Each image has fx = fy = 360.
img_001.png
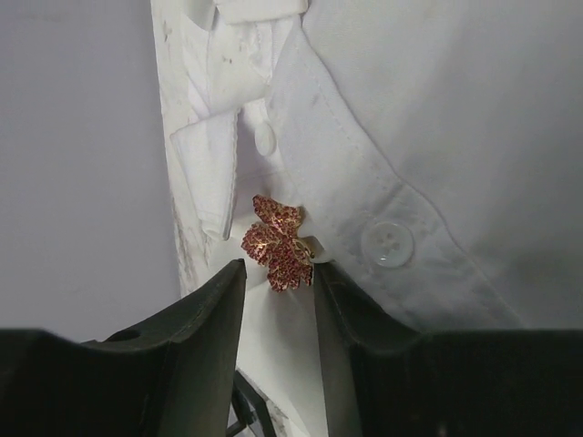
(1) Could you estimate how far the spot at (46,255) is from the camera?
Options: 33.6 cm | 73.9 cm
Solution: 33.6 cm
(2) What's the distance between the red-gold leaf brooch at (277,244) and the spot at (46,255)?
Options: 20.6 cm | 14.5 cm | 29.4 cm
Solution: 29.4 cm
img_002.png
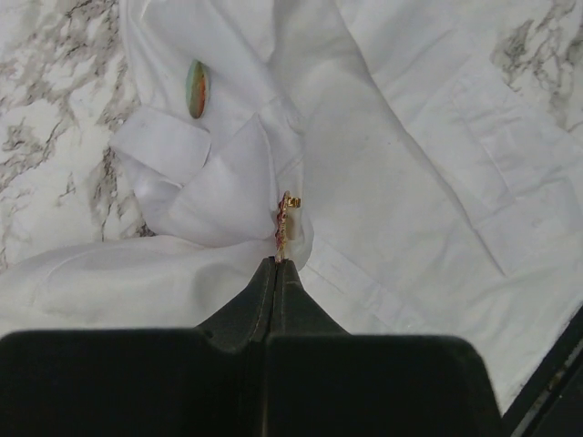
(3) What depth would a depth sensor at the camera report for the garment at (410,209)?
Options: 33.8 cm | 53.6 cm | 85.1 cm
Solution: 33.8 cm
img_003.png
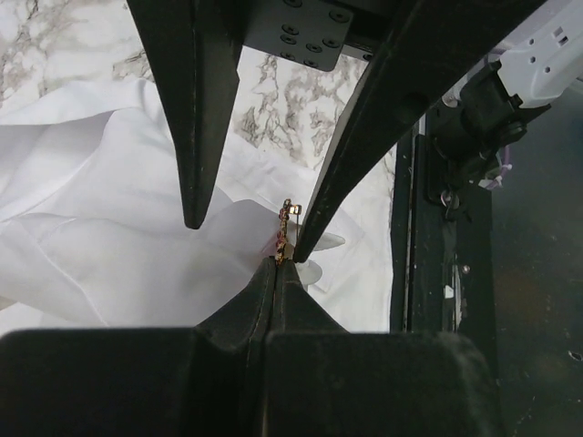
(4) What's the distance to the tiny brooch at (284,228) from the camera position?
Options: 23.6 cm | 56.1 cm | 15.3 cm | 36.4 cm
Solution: 15.3 cm
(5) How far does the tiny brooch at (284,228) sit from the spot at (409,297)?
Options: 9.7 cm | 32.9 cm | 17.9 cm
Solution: 32.9 cm
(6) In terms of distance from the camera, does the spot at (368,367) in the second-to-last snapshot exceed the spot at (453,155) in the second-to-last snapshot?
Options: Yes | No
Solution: No
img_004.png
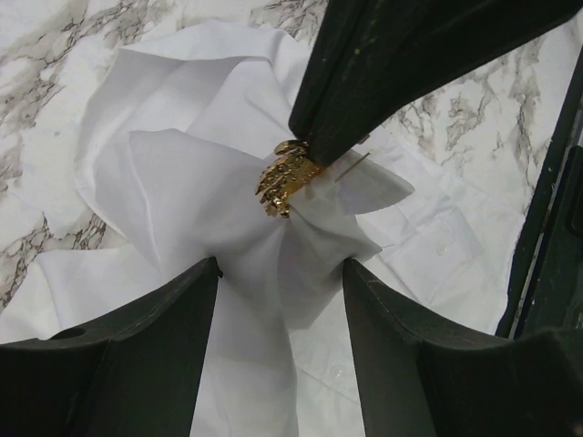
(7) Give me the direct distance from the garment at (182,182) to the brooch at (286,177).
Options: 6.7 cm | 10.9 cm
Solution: 6.7 cm
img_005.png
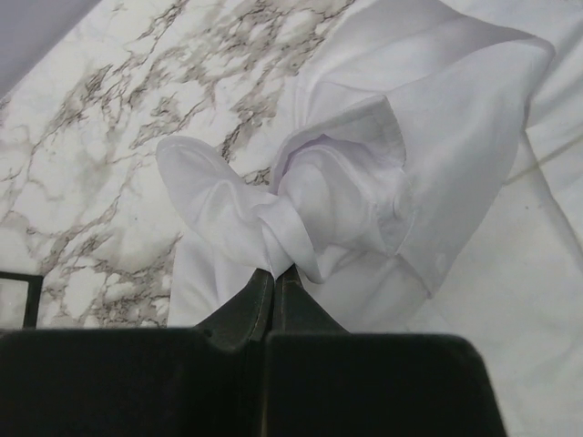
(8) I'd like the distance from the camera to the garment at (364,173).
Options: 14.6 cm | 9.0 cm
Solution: 14.6 cm
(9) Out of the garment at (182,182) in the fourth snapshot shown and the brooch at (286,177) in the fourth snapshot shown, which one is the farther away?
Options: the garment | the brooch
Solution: the garment
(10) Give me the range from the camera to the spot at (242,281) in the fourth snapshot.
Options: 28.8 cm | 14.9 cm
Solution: 14.9 cm
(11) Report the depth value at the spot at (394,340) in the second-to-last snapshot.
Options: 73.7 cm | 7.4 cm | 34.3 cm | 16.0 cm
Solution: 7.4 cm
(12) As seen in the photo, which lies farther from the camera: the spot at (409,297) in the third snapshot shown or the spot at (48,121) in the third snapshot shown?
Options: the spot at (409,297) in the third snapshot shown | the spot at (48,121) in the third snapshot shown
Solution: the spot at (409,297) in the third snapshot shown
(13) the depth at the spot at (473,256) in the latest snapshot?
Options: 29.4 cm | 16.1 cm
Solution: 29.4 cm
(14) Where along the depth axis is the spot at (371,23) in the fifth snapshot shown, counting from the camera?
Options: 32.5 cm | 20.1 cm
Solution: 32.5 cm
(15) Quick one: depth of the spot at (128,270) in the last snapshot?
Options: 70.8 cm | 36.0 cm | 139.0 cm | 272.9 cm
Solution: 36.0 cm
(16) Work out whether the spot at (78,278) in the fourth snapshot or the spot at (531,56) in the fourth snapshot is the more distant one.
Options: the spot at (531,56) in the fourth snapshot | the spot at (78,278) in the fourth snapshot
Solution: the spot at (531,56) in the fourth snapshot
